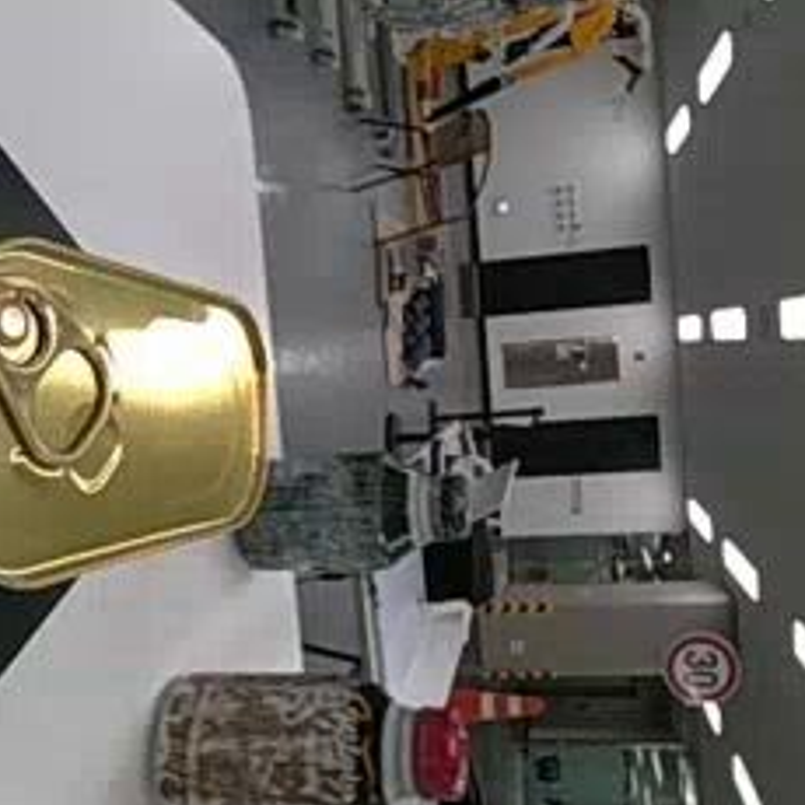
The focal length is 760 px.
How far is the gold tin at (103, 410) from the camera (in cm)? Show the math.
Physical size ≈ 5.6 cm
Edge pixels: (103, 260), (103, 565)
Size in pixels = 565 - 260 = 305 px
Depth = focal length · physical size / size in pixels = 760 · 5.6 / 305 = 14.0 cm
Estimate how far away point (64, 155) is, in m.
0.296
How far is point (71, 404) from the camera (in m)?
0.133
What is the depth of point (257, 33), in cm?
296.8
